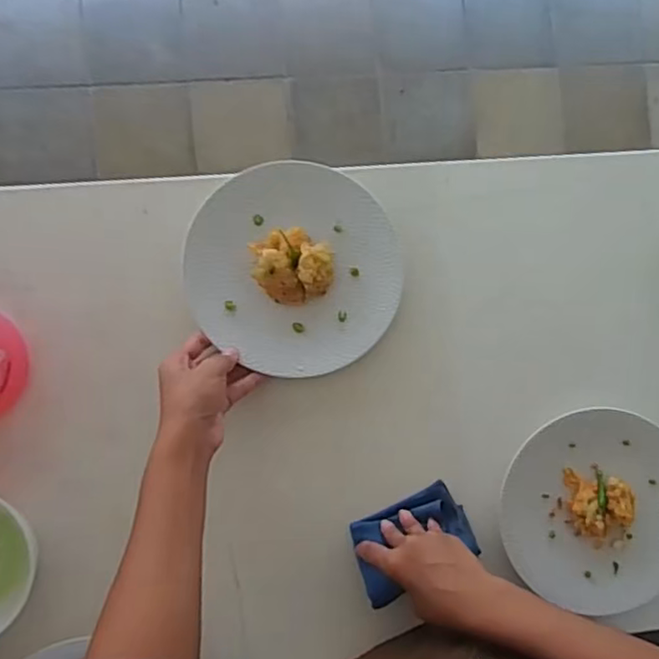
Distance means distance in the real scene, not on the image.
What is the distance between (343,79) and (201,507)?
1.238 metres

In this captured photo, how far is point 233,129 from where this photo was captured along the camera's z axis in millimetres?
1530

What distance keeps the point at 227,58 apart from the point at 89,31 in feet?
0.987

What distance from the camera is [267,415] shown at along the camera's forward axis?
0.628 meters

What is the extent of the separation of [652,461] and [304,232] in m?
0.416

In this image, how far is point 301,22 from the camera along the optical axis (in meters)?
1.547

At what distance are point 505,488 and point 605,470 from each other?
0.106m

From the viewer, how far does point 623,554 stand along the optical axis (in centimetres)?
55.8

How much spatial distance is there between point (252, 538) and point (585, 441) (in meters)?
0.349

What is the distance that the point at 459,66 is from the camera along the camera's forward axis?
1468mm

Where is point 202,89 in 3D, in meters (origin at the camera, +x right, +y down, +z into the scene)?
(-0.252, -0.518, 1.533)

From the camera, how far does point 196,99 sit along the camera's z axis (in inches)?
60.29

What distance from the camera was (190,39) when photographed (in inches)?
61.19

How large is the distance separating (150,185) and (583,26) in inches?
48.99

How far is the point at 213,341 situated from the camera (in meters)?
0.632

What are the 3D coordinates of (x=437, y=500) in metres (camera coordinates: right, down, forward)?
(0.108, 0.171, 0.585)

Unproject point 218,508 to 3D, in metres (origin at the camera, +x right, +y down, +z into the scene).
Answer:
(-0.100, 0.179, 0.627)

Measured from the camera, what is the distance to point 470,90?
1442 mm
